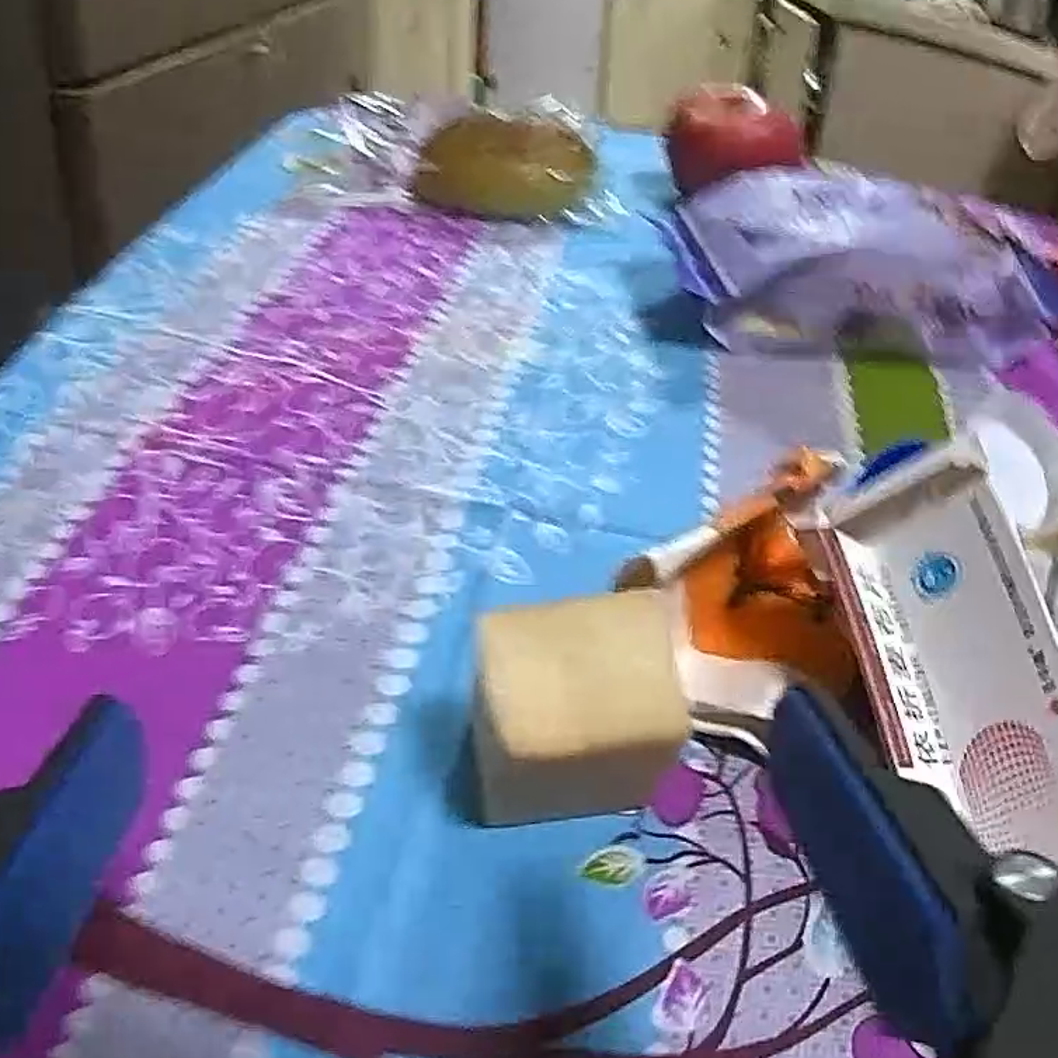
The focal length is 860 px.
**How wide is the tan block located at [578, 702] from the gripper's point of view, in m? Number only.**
0.042

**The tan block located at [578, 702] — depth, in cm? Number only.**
16.3

